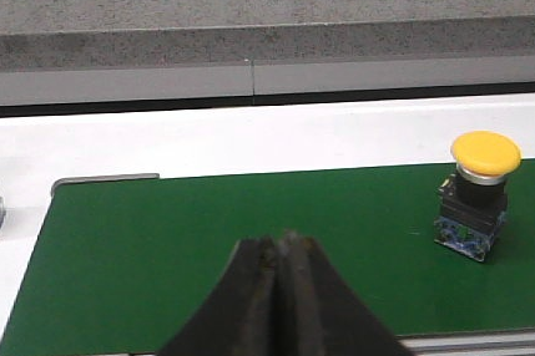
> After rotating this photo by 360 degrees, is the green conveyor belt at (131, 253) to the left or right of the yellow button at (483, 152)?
left
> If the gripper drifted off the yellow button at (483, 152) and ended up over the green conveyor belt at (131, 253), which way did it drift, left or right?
left
